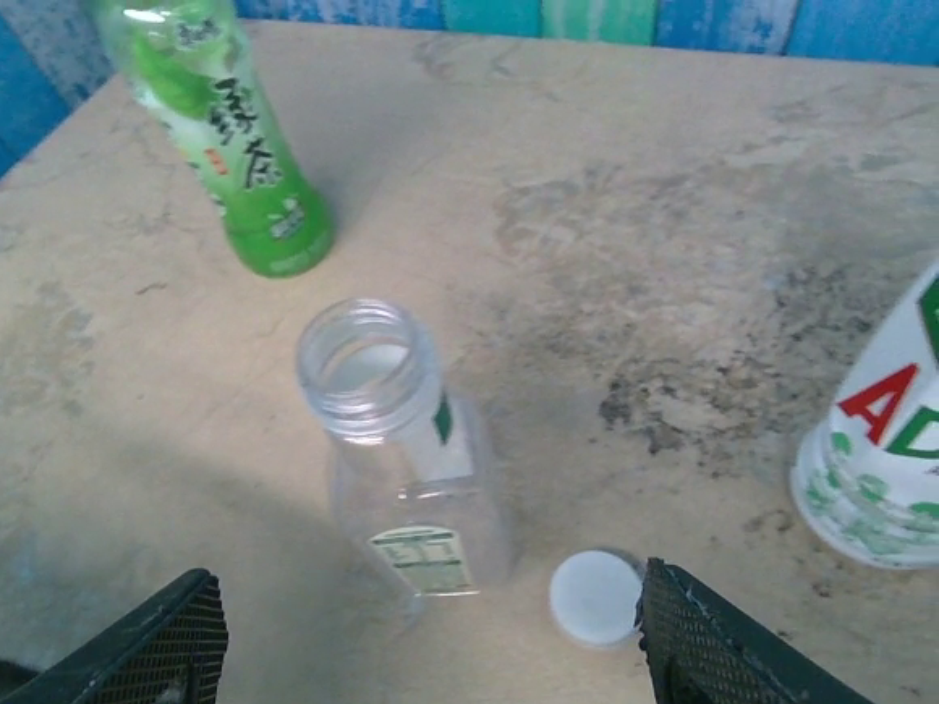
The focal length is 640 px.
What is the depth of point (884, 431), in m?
0.20
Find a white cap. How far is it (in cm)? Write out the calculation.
Pixel: (594, 589)
Edges: (587, 644), (601, 550)
Apparent span = sqrt((601 - 587)**2 + (644 - 550)**2) = 95 px
Physical span ~ 4.0 cm
Distance from the camera = focal length * physical span / apparent span = 640 * 4.0 / 95 = 26.9 cm
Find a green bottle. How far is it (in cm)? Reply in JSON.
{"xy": [182, 52], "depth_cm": 29.9}
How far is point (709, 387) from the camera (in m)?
0.32
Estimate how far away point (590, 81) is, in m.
0.48
